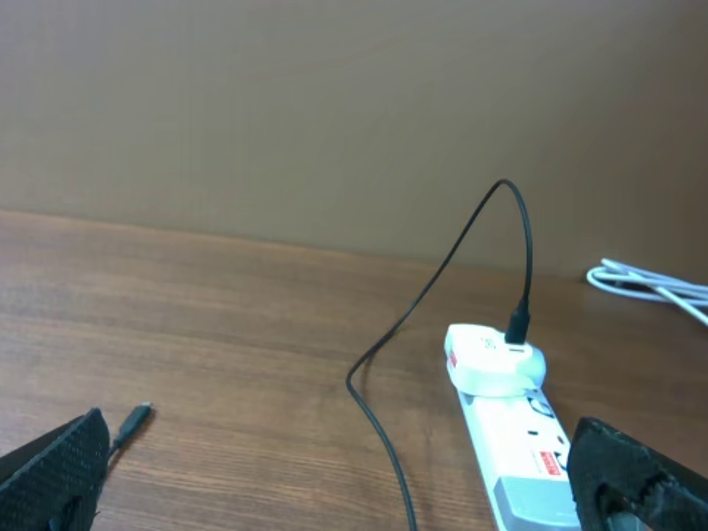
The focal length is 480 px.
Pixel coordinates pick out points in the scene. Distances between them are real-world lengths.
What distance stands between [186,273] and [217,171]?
14.6cm

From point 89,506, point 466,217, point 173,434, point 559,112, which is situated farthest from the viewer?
point 466,217

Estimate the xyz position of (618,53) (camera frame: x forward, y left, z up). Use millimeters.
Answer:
(524, -288, 230)

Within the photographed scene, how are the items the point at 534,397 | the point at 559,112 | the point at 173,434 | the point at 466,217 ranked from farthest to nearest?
the point at 466,217
the point at 559,112
the point at 534,397
the point at 173,434

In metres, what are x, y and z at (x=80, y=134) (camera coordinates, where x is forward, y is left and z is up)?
(0.584, 0.343, 0.164)

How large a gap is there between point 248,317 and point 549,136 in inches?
15.79

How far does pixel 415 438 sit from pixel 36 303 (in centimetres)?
37.0

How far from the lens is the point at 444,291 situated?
22.13 inches

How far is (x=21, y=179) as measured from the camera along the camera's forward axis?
612 millimetres

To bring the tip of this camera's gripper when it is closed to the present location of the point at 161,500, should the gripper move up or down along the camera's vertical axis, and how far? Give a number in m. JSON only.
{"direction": "down", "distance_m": 0.104}

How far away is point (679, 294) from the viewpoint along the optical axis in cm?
59.8

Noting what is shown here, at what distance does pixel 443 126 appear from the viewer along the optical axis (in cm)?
56.5

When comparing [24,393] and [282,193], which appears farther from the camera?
[282,193]

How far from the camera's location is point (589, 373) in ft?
1.463

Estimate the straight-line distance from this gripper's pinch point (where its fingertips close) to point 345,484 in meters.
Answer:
0.234

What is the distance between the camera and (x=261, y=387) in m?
0.377

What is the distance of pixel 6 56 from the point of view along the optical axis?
54.8 centimetres

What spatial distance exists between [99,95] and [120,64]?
4.8cm

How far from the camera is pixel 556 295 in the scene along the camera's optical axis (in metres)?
0.584

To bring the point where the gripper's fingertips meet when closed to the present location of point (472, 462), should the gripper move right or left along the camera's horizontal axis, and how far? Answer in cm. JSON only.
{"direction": "right", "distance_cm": 8.5}

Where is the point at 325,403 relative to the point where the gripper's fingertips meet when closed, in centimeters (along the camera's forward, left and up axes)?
(27.4, 1.9, -7.2)

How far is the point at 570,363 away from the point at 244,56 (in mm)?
474

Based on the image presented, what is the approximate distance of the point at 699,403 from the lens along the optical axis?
424 millimetres

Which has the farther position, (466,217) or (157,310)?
(466,217)

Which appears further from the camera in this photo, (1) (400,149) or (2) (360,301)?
(1) (400,149)

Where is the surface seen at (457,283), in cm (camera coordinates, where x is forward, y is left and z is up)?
(58.2, -12.5, -2.2)

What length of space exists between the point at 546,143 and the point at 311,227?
0.303 m
